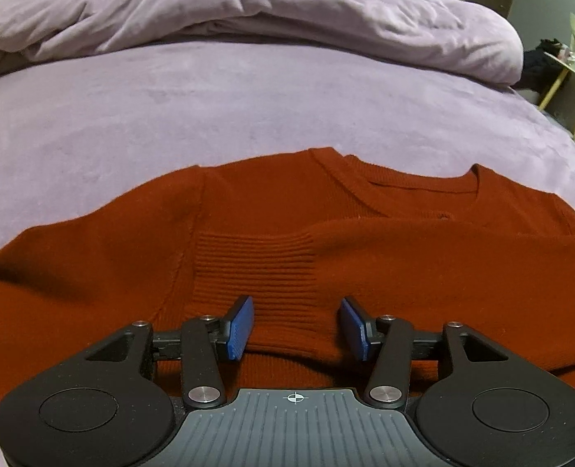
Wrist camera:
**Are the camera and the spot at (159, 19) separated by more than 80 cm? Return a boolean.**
False

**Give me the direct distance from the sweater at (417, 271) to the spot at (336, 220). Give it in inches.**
~2.4 in

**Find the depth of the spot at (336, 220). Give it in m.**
~0.195 m

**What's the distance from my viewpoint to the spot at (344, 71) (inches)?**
~17.3 in

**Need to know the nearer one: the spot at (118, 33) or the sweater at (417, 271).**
The sweater at (417, 271)

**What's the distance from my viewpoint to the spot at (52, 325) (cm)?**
~13.1 cm

